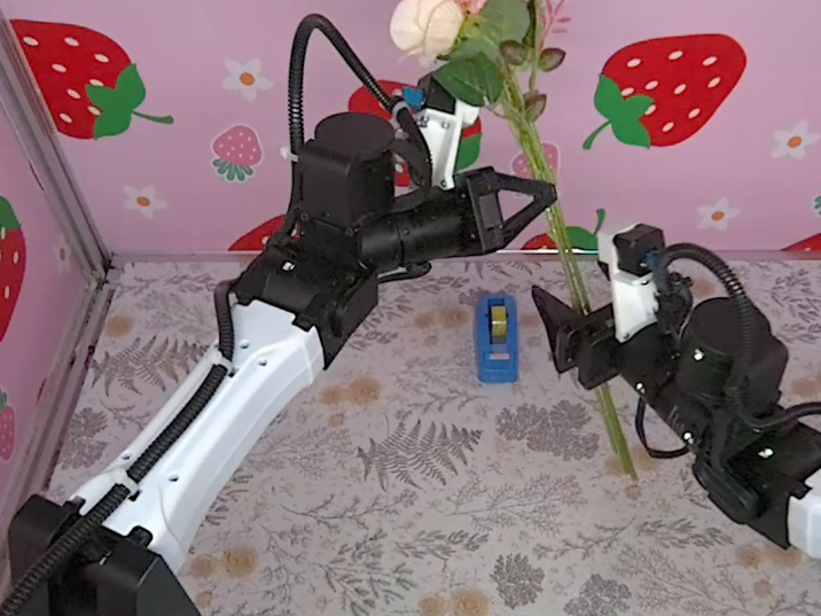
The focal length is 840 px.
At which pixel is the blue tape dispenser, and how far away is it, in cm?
(499, 317), 108.5 cm
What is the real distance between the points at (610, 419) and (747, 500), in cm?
21.5
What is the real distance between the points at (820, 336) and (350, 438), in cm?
65.4
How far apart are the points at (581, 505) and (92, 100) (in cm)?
78.9
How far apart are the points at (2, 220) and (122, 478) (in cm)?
70.5
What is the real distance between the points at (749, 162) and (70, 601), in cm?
99.8
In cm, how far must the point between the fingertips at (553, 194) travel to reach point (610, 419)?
22.4
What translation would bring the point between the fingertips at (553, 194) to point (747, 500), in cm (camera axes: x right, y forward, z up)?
12.2, -12.4, -23.7
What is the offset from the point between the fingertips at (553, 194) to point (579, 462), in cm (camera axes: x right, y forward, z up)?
6.9, 30.3, -27.4
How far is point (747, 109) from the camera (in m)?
1.081
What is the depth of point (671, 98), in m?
1.070
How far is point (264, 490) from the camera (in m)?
0.993
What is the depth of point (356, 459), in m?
1.018
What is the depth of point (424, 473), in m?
1.004
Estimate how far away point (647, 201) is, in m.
1.198
